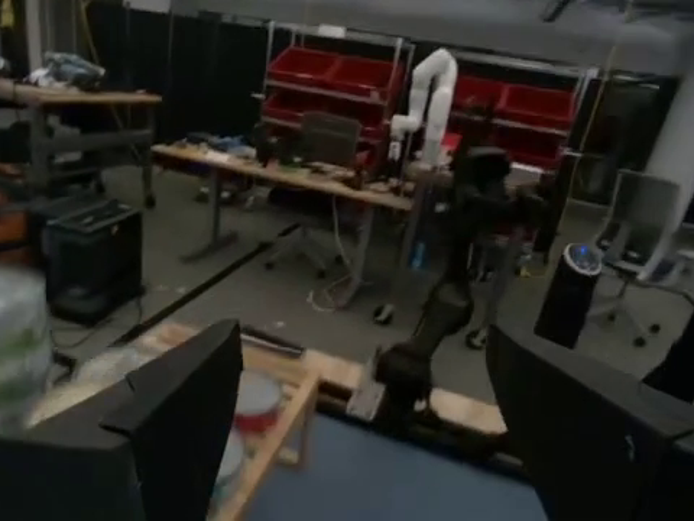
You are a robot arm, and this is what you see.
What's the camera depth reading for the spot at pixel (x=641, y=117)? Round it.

15 feet or so.

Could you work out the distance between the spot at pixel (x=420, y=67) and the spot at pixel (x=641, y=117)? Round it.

Estimated: 10 feet.

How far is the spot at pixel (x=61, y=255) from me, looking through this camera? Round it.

The spot at pixel (x=61, y=255) sits about 7 feet away.

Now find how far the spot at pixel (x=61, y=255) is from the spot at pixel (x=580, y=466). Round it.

Roughly 9 feet in a straight line.

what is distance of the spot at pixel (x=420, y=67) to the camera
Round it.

That's 8 feet.

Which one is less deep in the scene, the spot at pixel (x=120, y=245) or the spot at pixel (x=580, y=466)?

The spot at pixel (x=580, y=466) is in front.

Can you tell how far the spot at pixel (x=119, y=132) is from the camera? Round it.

I'd say 11 feet.

